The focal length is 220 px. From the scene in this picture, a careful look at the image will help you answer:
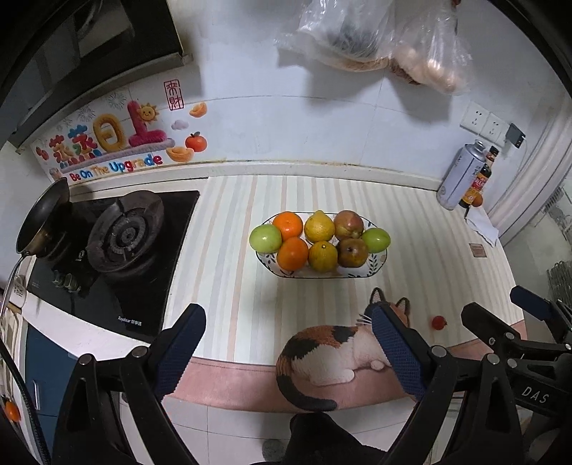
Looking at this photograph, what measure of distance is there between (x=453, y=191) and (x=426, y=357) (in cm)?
66.7

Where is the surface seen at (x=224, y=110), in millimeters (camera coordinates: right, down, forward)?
(-150, -314, 438)

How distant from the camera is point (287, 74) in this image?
367 millimetres

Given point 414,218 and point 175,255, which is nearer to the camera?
point 175,255

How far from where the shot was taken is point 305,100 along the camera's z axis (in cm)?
42.0

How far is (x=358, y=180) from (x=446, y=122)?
328 mm

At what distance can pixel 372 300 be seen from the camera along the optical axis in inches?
16.25

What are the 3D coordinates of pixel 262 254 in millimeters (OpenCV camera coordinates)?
(-50, 23, 435)

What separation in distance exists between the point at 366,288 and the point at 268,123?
1.442 ft

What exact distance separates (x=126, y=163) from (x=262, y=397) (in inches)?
29.27

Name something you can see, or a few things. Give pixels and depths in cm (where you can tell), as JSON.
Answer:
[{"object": "gas stove", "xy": [118, 243], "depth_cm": 44.0}, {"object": "oval patterned plate", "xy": [375, 267], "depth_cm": 42.8}, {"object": "pan", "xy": [43, 214]}, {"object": "green apple", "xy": [375, 240], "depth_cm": 42.1}]

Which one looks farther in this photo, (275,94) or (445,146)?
(445,146)

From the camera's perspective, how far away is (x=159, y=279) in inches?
16.39

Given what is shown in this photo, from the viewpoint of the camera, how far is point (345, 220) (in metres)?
0.43

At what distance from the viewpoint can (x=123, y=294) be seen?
0.39 m

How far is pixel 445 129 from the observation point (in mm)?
426

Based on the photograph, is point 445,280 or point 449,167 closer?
point 445,280

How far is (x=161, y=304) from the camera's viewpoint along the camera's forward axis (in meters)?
0.39
